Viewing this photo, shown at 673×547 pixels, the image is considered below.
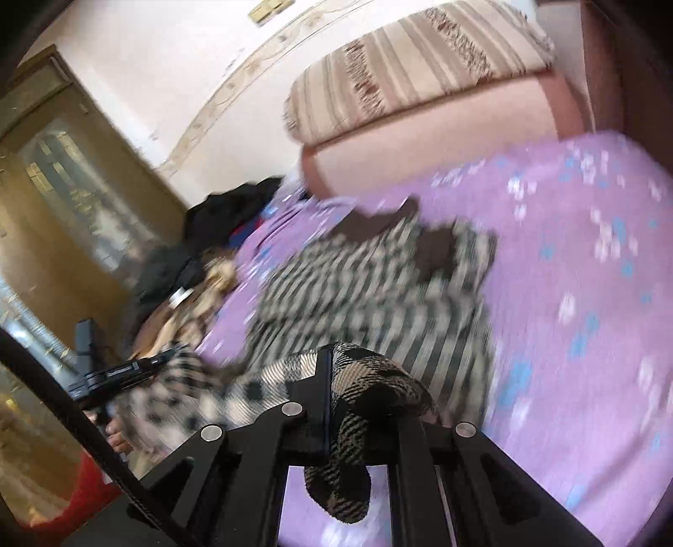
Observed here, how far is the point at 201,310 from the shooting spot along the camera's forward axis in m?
0.604

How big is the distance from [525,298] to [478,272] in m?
0.068

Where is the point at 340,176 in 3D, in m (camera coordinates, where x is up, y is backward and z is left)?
(0.307, -0.655, -0.024)

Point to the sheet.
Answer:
(589, 294)

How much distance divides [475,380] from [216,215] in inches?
37.50

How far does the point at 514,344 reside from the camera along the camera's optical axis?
0.213 m

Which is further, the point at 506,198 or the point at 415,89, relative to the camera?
the point at 415,89

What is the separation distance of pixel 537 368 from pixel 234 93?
1.205 meters

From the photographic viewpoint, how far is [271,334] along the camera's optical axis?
1.470ft

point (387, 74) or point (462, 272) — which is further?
point (387, 74)

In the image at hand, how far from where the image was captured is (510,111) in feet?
1.190

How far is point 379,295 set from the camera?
0.320m

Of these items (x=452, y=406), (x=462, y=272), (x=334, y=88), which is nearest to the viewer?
(x=452, y=406)

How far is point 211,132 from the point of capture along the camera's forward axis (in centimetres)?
93.9

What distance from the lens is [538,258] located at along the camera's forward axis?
246 mm

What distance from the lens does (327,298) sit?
0.382 metres

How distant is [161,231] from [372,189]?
1.165 metres

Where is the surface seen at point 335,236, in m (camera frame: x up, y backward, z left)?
(0.103, -0.493, -0.007)

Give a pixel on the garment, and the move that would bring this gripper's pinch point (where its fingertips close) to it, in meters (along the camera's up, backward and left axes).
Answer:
(370,290), offset (0.037, -0.207, -0.049)
